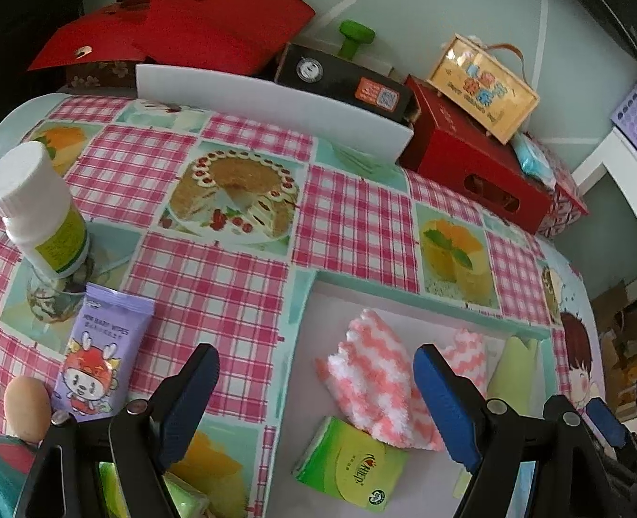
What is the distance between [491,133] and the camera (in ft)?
1.49

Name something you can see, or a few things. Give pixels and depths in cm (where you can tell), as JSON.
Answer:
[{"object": "light green cloth", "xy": [514, 367], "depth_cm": 23.4}, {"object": "purple baby wipes pack", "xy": [97, 352], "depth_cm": 14.0}, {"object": "green tissue pack", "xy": [349, 465], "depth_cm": 14.0}, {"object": "egg", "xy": [26, 407]}, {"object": "teal-rimmed tray", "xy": [386, 299], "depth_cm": 22.2}, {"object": "white board", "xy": [268, 105], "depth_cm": 33.7}]

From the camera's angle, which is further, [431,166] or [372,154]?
[431,166]

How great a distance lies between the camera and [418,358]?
10.6 cm

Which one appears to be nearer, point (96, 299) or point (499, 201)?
point (96, 299)

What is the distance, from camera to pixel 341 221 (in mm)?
273

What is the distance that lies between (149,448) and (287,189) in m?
0.25

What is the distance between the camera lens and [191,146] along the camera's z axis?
262 mm

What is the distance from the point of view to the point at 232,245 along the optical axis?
0.23 m

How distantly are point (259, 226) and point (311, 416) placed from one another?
0.509ft

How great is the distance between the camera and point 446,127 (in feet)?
1.31

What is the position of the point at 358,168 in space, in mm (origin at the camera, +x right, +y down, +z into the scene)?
(45, -103, 318)

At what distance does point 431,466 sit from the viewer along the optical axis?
6.77 inches

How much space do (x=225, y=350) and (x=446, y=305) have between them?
0.580 feet

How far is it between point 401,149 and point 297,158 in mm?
165

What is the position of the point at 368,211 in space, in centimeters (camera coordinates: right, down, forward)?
(5.1, -4.8, 29.0)

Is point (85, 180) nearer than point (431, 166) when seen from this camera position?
Yes

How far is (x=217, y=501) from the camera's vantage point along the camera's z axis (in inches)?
4.97
